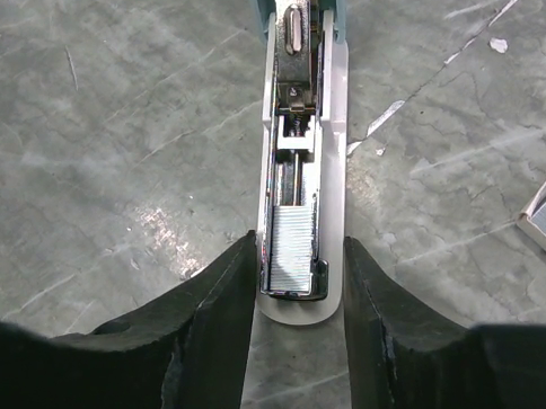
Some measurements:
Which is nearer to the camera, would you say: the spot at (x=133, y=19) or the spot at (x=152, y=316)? The spot at (x=152, y=316) is nearer the lens.
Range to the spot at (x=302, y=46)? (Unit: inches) I'd estimate 5.1 inches.
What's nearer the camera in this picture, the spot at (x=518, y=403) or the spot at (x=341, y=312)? The spot at (x=518, y=403), by the look of it.
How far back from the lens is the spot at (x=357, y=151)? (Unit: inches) Looks like 6.3 inches.
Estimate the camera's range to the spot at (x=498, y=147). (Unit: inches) Somewhere near 6.0 inches.
